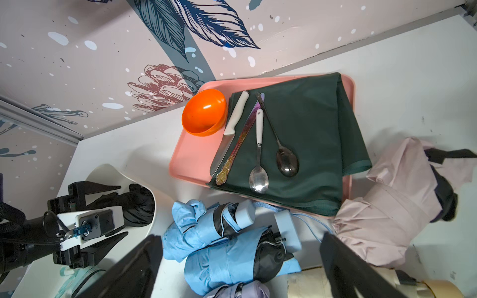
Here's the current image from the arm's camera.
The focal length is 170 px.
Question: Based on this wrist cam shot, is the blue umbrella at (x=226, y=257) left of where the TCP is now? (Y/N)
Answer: Y.

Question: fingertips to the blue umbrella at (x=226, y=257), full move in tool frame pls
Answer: Left by 1.9 cm, down by 15.8 cm, forward by 9.0 cm.

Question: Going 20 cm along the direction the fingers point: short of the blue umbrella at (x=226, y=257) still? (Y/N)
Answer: N.

